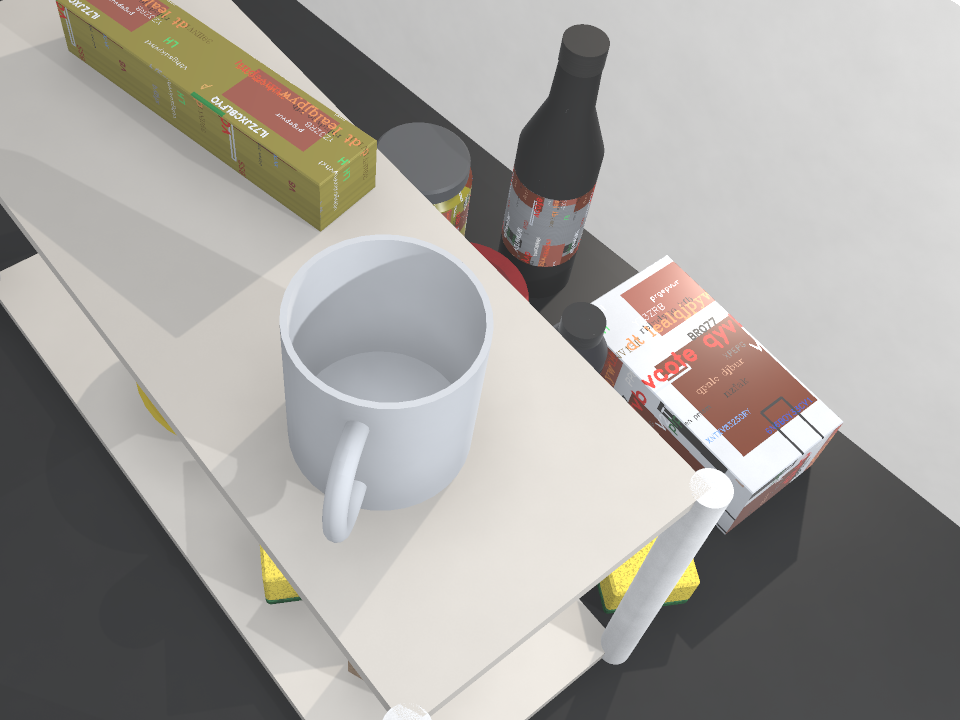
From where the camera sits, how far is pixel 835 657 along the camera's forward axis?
74.1cm

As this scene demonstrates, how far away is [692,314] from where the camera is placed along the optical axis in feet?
2.634

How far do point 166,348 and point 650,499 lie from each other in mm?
244

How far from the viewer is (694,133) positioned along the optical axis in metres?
1.123

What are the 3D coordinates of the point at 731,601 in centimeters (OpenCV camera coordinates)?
(16.9, 16.2, 75.5)

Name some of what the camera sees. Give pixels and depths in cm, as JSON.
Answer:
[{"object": "box", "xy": [226, 103], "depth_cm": 59.0}]

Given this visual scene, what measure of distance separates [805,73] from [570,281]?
30.0 cm

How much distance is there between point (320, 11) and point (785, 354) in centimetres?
75.8

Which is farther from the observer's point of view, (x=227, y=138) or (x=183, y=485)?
(x=183, y=485)

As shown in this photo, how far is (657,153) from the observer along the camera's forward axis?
117.9cm

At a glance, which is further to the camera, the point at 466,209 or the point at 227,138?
the point at 466,209

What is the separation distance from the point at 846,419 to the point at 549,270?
51.1cm

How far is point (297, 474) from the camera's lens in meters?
0.518

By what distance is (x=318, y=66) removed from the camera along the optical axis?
3.254 ft

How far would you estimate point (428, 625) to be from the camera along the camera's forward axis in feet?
1.592

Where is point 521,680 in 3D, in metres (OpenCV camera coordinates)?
(0.026, 0.199, 0.699)

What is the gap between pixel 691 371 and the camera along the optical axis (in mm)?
775

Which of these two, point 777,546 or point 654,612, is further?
point 777,546
